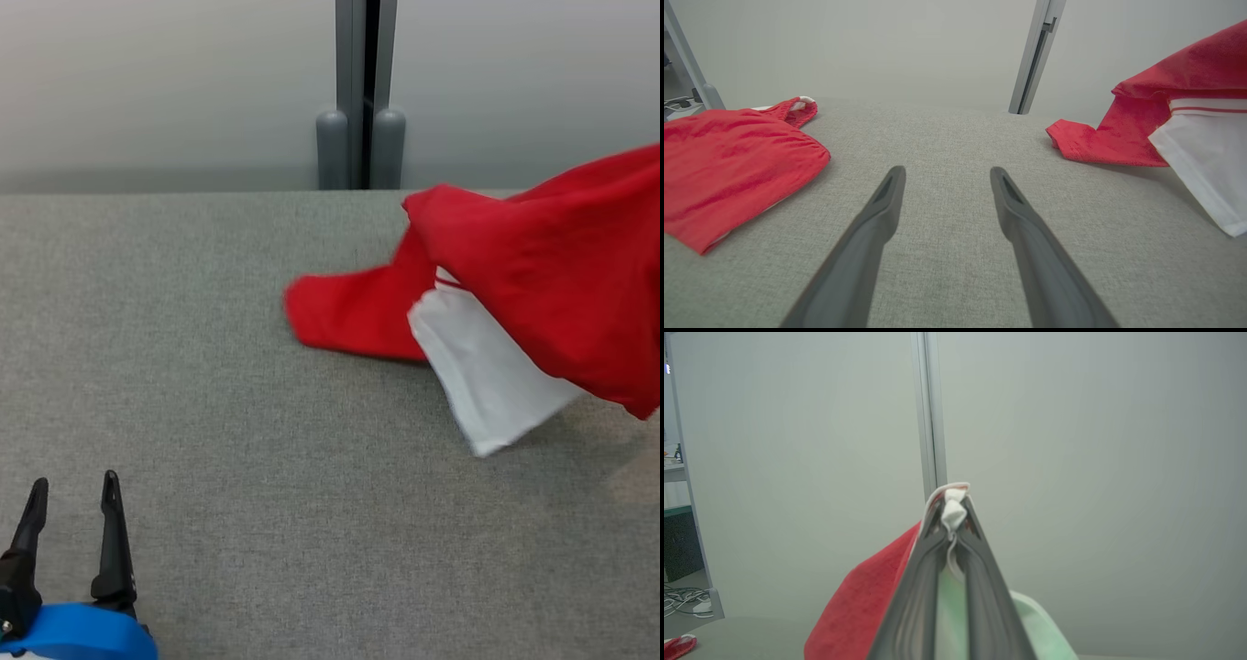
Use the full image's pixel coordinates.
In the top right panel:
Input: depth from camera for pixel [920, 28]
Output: Roughly 568 millimeters.
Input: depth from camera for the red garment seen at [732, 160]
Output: Roughly 195 millimeters.
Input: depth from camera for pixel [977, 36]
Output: Roughly 572 millimeters.
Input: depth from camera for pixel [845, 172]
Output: Roughly 227 millimeters.
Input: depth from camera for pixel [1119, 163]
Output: Roughly 251 millimeters.
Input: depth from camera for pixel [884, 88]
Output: Roughly 670 millimeters.
